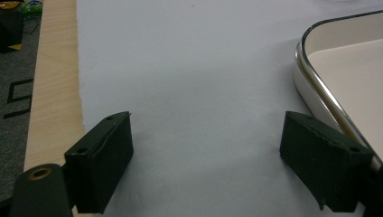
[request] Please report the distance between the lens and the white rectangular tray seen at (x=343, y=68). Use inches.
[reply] 5.0
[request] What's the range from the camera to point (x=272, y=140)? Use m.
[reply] 0.094
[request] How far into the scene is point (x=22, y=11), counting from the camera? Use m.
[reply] 1.126
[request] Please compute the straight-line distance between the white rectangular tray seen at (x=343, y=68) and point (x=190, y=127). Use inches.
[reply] 4.2
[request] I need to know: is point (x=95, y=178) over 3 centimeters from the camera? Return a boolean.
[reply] true
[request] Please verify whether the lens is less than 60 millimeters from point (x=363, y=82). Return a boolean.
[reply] false
